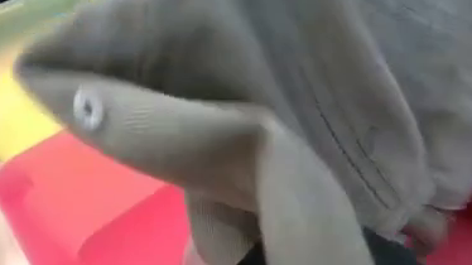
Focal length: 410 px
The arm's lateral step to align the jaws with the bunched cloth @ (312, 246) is 5 mm left.
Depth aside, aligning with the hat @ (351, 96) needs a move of 11 mm right and 30 mm up.
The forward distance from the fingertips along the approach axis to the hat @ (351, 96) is 27 mm.
